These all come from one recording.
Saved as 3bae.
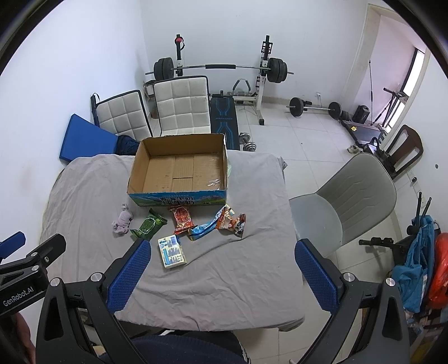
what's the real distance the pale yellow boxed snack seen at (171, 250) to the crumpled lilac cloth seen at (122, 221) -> They're about 218 mm apart.
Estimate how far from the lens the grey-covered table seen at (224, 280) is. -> About 471 mm.
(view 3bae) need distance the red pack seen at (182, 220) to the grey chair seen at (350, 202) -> It's about 888 mm.
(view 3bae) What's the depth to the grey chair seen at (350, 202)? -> The grey chair seen at (350, 202) sits about 786 mm away.
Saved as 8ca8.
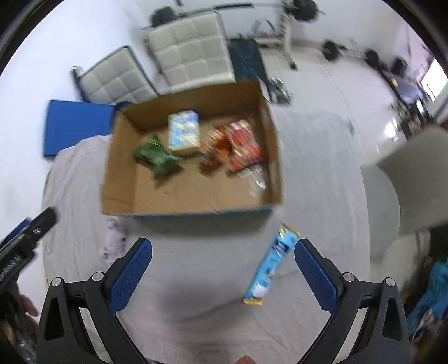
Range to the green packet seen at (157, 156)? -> The camera is 342 mm from the green packet seen at (157, 156).
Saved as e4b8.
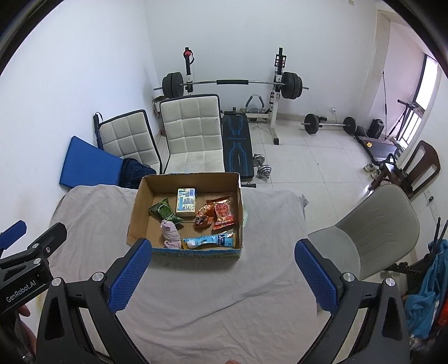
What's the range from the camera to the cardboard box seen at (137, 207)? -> The cardboard box seen at (137, 207) sits about 514 mm away.
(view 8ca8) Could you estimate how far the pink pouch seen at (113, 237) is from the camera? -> About 336 mm.
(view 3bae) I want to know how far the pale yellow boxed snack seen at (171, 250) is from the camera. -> The pale yellow boxed snack seen at (171, 250) sits about 479 mm away.
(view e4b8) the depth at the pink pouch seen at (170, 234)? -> The depth is 490 mm.
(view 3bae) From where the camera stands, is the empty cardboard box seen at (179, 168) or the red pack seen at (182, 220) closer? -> The red pack is nearer the lens.
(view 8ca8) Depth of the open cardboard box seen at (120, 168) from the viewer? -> The open cardboard box seen at (120, 168) sits about 341 mm away.
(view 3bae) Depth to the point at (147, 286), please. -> Roughly 443 mm.
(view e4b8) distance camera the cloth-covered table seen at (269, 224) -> It's roughly 565 mm from the lens.
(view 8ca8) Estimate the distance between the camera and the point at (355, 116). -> About 1086 mm.
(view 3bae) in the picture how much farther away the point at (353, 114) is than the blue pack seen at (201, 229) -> Something like 1712 mm.
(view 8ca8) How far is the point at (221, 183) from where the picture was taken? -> Approximately 354 mm.
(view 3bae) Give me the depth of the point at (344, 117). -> The point at (344, 117) sits about 2150 mm away.
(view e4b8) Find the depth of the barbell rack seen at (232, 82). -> About 1565 mm.
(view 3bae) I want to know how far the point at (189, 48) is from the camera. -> Around 1542 mm.
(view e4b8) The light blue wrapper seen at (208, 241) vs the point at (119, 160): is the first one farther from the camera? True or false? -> False.
